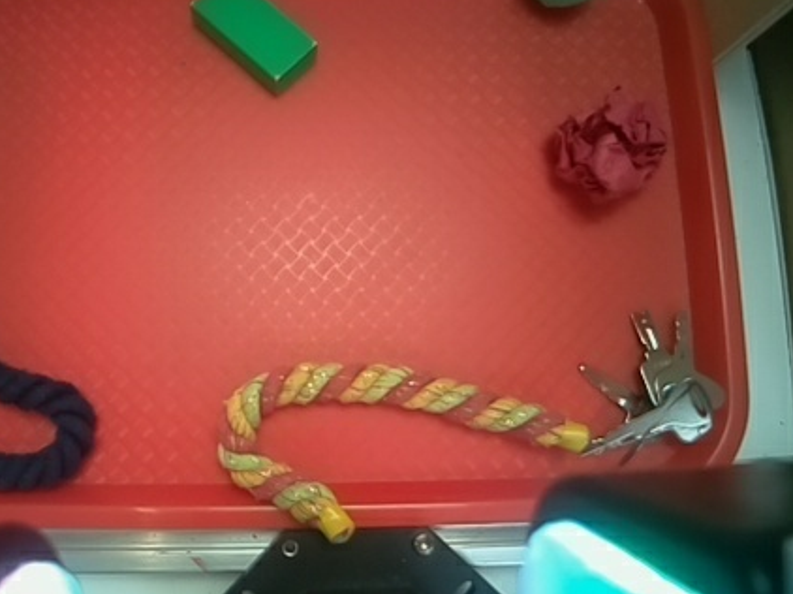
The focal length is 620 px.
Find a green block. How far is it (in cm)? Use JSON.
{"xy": [254, 31], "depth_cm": 30.0}
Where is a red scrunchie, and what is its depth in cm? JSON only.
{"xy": [606, 149], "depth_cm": 28.5}
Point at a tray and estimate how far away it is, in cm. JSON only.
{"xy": [299, 228], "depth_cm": 30.1}
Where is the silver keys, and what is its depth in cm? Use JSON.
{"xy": [653, 395], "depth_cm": 29.1}
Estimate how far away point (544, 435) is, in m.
0.285
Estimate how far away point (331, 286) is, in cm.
29.9
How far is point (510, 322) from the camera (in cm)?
30.0
